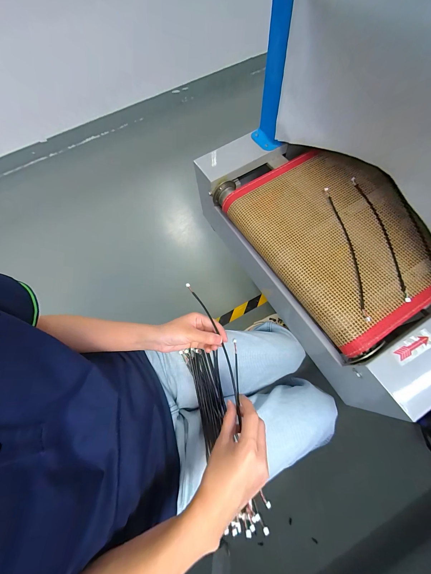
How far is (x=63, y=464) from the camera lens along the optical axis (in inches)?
8.80

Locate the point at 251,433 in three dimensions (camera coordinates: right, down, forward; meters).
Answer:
(0.040, 0.167, 0.244)

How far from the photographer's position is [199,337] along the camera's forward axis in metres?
0.335

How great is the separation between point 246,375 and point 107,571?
0.303 metres

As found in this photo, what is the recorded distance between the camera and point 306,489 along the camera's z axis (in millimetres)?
769

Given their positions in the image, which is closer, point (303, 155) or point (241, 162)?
point (303, 155)

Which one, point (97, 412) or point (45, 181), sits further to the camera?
point (45, 181)

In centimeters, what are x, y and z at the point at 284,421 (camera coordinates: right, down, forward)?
(12.8, 25.2, 40.1)

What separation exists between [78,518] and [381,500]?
38.48 inches

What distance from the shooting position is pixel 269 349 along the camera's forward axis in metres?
0.468

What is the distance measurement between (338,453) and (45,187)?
237.9 cm

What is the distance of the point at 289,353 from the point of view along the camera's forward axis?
18.81 inches

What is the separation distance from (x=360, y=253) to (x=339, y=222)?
7.6cm

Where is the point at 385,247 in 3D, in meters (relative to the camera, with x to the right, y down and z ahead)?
(0.321, -0.075, 0.406)

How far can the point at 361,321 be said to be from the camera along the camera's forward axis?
356 mm

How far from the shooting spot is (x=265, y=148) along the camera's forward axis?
0.510m

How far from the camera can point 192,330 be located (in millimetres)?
341

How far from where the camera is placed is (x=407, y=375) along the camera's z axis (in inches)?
12.13

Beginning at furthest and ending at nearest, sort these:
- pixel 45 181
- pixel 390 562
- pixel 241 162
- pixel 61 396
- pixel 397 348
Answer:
pixel 45 181 → pixel 390 562 → pixel 241 162 → pixel 397 348 → pixel 61 396

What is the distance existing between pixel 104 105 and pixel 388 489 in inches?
84.55

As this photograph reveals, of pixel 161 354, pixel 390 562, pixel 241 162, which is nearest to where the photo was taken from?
pixel 161 354

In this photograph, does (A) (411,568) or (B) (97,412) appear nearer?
(B) (97,412)

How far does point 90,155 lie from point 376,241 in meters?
1.955
